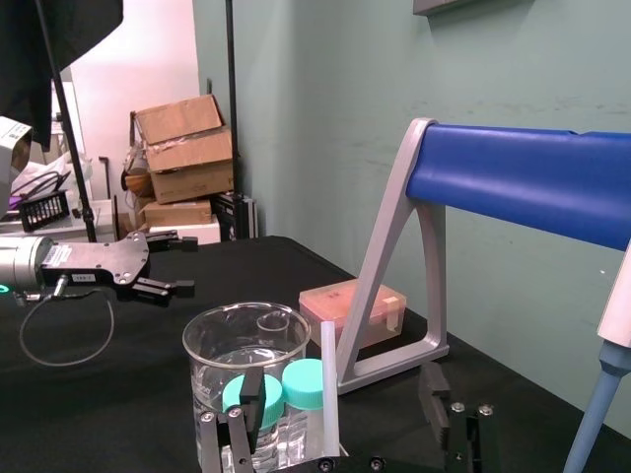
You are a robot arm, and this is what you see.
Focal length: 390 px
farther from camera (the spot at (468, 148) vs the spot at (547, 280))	The spot at (547, 280).
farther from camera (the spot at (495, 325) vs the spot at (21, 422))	The spot at (495, 325).
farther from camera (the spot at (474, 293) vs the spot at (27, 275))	The spot at (474, 293).
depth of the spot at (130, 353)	0.462 meters.
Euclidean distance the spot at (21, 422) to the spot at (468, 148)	0.467 meters.
